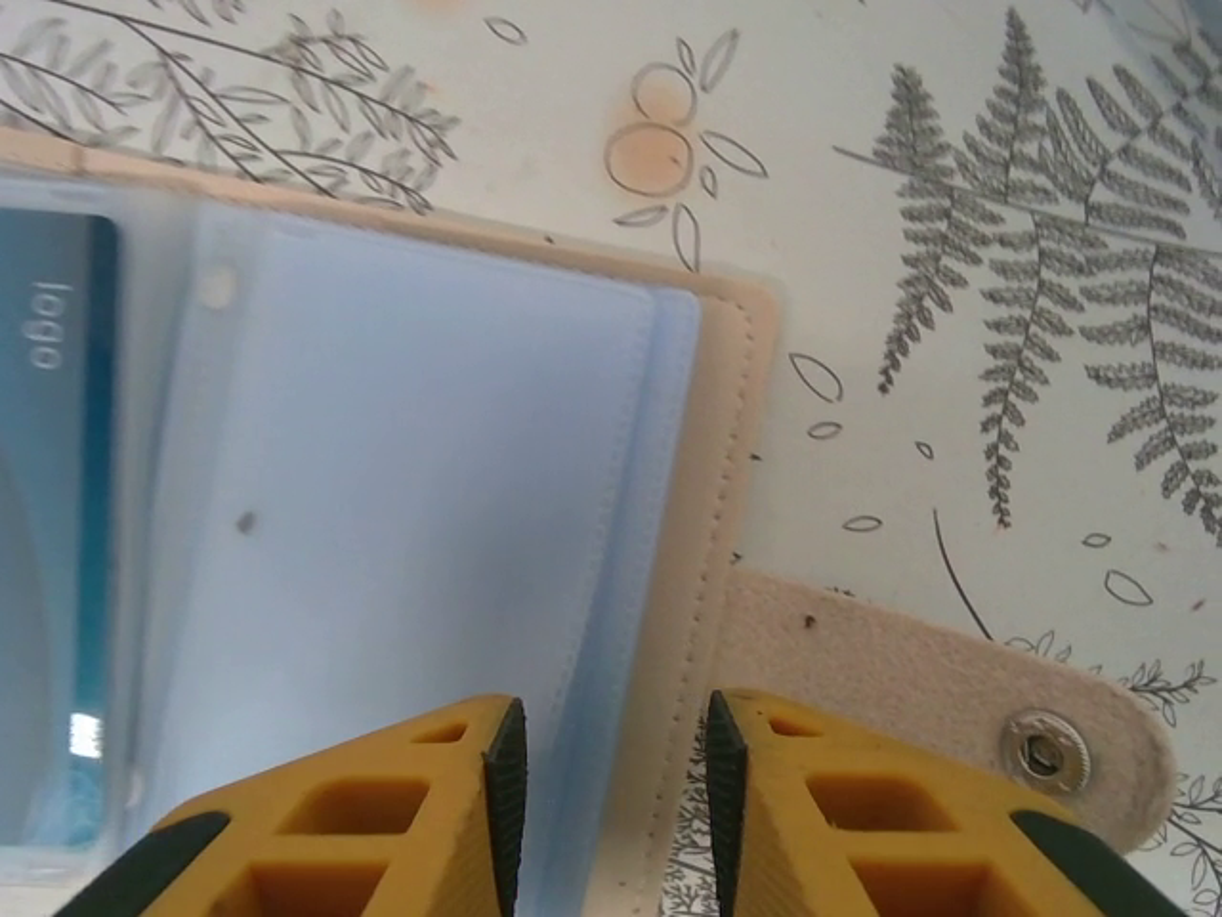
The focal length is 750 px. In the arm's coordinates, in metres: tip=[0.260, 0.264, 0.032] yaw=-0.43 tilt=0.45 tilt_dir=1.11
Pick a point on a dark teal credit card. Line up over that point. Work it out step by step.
Dark teal credit card: at (48, 537)
Going straight down, the gripper lands at: (615, 683)
Offset right in the image ~ -0.080 m
Offset up in the image ~ 0.024 m
Image right, in the arm's axes = (cos(yaw), sin(yaw)) = (cos(-0.43), sin(-0.43)) = (0.909, -0.417)
Image up, in the arm's axes = (-sin(yaw), cos(yaw)) = (0.417, 0.909)
Move = offset right * image right + offset up * image up = -0.080 * (0.909, -0.417) + 0.024 * (0.417, 0.909) = (-0.063, 0.055) m
New position = tip + move = (0.260, 0.264) + (-0.063, 0.055) = (0.197, 0.319) m
Distance to move = sqrt((-0.063)**2 + 0.055**2) = 0.084 m
Lined up before the move (within 0.02 m)? 0.084 >= 0.02, so no
